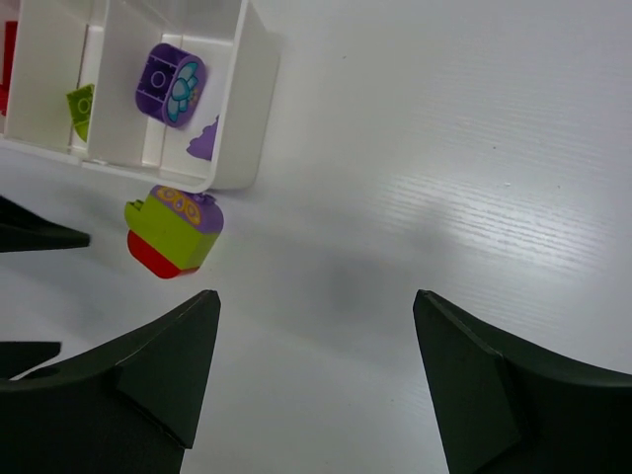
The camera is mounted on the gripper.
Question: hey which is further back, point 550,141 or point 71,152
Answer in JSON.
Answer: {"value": "point 71,152"}

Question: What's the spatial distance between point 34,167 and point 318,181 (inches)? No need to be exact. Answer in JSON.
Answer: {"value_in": 12}

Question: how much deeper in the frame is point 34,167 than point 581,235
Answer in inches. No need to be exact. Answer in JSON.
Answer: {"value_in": 5}

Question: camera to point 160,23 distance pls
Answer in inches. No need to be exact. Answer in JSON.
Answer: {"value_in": 13}

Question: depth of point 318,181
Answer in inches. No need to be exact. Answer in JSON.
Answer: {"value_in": 13}

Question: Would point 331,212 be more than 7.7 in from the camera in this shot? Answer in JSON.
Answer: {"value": true}

